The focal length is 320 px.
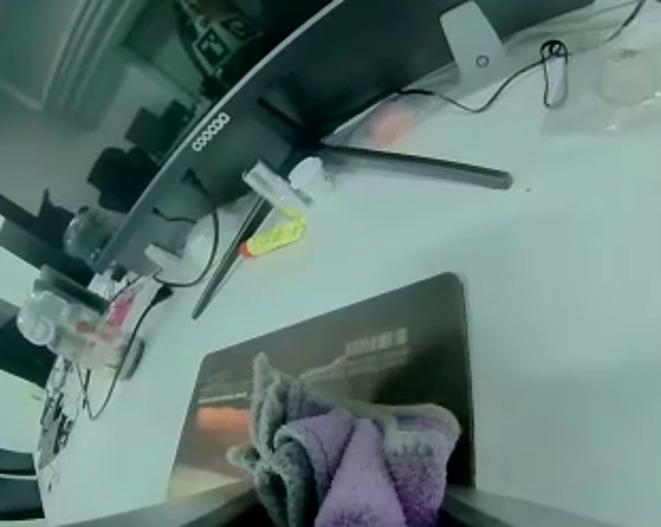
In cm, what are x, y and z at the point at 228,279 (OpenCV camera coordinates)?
(-11.1, 1.6, 34.4)

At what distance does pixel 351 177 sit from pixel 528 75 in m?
0.162

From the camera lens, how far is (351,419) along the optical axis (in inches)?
3.85

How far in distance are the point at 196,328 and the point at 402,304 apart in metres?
0.260

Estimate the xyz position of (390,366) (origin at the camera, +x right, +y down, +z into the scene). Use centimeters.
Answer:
(2.8, 4.8, 14.2)

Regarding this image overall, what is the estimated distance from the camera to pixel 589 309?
0.322ft

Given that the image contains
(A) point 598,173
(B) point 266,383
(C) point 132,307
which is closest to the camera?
(B) point 266,383

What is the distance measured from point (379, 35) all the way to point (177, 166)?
20.2 cm

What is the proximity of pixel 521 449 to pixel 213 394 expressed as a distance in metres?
0.221

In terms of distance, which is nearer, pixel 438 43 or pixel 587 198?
pixel 587 198

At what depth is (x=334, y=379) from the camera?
0.160 metres

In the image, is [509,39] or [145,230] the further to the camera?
[145,230]

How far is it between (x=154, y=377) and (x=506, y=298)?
1.292ft

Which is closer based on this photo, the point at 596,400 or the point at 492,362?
the point at 596,400

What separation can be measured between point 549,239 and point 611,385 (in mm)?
69

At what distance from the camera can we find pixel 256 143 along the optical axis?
13.00 inches

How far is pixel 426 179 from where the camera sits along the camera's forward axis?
0.690 feet

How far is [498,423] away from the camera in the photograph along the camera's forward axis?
9.7 centimetres

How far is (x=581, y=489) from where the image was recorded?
0.067m

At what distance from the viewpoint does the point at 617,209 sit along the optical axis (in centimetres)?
11.0

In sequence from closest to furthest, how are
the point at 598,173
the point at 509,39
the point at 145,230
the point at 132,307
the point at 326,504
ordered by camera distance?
the point at 326,504 → the point at 598,173 → the point at 509,39 → the point at 145,230 → the point at 132,307

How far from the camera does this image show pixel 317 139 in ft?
1.105

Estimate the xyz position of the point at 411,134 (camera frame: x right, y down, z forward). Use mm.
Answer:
(64, -106, 255)
